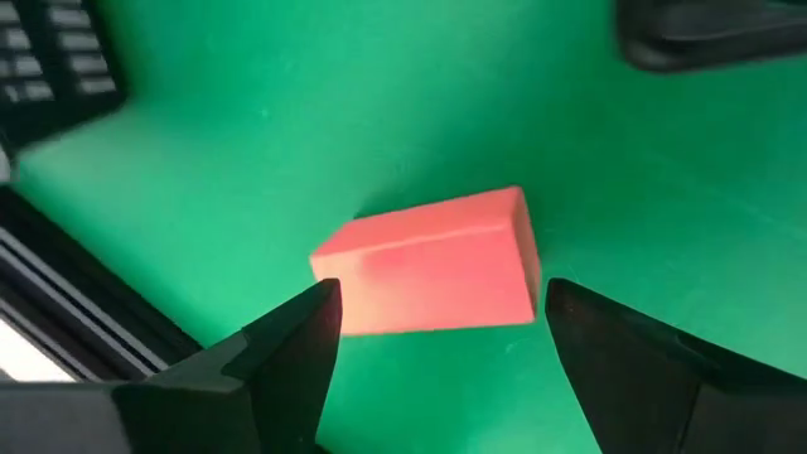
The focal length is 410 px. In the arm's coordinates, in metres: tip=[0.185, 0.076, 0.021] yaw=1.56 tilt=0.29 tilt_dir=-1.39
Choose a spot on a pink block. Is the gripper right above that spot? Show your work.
Pink block: at (435, 266)
Spot straight below the gripper: (445, 299)
Gap right in the picture ≈ -0.003 m
Gap up in the picture ≈ 0.010 m
Picture right, in the arm's axes = (cos(yaw), sin(yaw)) = (cos(1.56), sin(1.56)) = (0.011, 1.000)
Picture up, in the arm's axes = (-sin(yaw), cos(yaw)) = (-1.000, 0.011)
Move = gap right · picture right + gap up · picture up = -0.003 · (0.011, 1.000) + 0.010 · (-1.000, 0.011) = (-0.010, -0.003) m
Target = tip + move = (0.185, 0.076) + (-0.010, -0.003) = (0.175, 0.073) m
Distance to move = √((-0.010)² + (-0.003)²) = 0.010 m
Lined up (within 0.02 m)? 0.010 < 0.02, so yes
